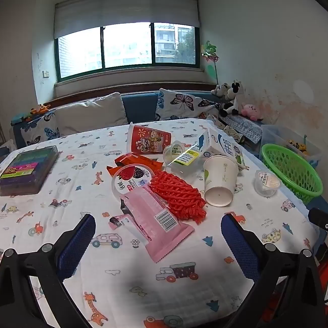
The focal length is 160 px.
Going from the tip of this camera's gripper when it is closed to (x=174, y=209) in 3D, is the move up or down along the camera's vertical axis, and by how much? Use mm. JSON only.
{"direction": "down", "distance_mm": 28}

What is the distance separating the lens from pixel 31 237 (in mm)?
187

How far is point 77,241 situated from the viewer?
7.0cm

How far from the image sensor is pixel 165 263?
185mm

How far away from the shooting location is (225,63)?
1419 millimetres

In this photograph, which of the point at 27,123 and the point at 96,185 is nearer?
the point at 96,185

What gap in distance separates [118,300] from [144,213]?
0.447 feet

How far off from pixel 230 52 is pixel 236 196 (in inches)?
68.43

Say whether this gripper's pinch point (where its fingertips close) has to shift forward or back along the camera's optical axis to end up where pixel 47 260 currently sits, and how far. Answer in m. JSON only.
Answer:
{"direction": "back", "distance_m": 0.083}

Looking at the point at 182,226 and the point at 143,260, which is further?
the point at 182,226

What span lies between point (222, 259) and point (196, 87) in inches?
71.42

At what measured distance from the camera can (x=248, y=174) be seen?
1.169 ft

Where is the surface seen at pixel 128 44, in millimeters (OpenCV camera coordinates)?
(-456, -1646, 1624)

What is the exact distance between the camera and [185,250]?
20.2 centimetres

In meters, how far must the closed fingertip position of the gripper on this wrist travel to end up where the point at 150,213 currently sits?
0.10

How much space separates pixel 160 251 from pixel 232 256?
10.9 cm

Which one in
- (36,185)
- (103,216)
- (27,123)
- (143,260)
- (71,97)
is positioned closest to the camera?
(143,260)

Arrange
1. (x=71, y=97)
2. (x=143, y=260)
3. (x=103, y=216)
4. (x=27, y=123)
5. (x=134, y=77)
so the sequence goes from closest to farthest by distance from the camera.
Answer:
(x=143, y=260) → (x=103, y=216) → (x=27, y=123) → (x=71, y=97) → (x=134, y=77)

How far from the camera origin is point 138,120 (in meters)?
1.34

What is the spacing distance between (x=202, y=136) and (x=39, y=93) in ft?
5.74

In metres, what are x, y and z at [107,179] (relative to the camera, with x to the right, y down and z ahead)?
(-0.133, 0.034, 0.346)

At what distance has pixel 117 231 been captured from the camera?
0.754 feet

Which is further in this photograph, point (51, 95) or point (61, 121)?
point (51, 95)

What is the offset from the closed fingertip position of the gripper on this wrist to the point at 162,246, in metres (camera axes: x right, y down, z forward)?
(0.005, 0.076, 0.070)

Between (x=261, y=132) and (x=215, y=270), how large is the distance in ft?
3.72

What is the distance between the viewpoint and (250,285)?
142 millimetres

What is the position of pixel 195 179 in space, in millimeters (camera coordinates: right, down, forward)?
(71, 34, 344)
